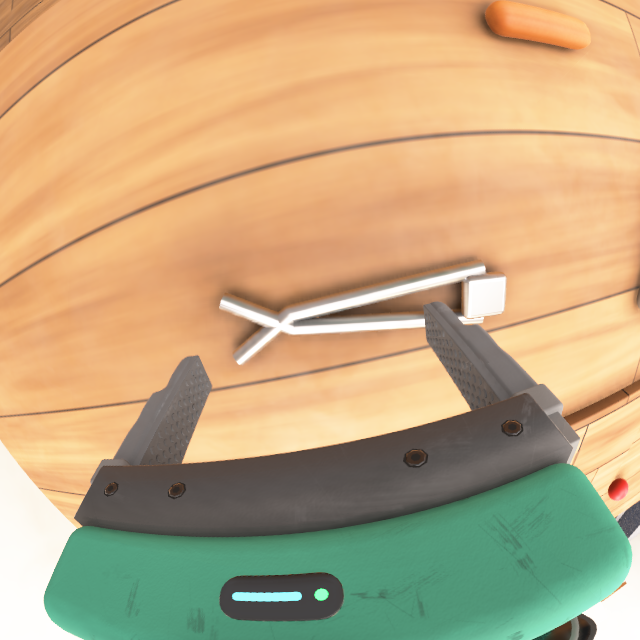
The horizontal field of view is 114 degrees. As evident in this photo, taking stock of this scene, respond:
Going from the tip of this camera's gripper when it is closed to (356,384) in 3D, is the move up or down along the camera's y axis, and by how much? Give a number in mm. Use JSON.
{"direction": "down", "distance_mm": 27}

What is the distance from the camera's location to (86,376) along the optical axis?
0.639 feet

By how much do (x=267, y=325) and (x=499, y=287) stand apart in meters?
0.13

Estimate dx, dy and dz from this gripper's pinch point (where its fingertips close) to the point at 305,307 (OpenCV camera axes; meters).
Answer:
(-0.003, -0.020, 0.015)

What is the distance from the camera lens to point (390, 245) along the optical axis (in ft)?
0.54

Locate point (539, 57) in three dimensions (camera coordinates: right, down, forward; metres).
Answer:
(0.133, -0.159, 0.114)

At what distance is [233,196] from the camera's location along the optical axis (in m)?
0.15

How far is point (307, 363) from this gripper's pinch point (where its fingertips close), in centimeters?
4.1

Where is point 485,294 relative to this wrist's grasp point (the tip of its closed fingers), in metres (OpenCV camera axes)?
(0.095, -0.028, 0.009)

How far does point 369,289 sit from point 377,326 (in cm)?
2.1

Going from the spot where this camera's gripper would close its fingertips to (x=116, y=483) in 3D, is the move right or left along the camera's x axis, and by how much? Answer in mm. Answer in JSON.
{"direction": "left", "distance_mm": 46}

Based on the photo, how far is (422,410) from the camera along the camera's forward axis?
209mm

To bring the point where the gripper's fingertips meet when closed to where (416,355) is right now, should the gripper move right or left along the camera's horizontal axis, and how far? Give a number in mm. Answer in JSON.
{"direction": "right", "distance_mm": 63}

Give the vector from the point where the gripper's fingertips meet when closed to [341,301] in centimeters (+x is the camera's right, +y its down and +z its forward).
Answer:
(1.5, -2.3, 1.4)

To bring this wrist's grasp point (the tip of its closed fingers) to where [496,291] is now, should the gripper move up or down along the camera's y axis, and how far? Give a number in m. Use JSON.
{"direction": "up", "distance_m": 0.029}

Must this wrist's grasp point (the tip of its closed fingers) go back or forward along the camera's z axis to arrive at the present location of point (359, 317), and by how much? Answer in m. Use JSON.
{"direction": "forward", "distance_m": 0.020}

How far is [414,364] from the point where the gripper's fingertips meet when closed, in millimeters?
77

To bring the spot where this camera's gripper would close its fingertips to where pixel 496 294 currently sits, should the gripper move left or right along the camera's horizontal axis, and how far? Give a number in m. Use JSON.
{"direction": "right", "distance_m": 0.103}

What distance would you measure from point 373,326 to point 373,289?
0.067ft

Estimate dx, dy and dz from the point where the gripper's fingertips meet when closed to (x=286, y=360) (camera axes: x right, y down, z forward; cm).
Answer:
(-1.6, 1.1, 3.8)
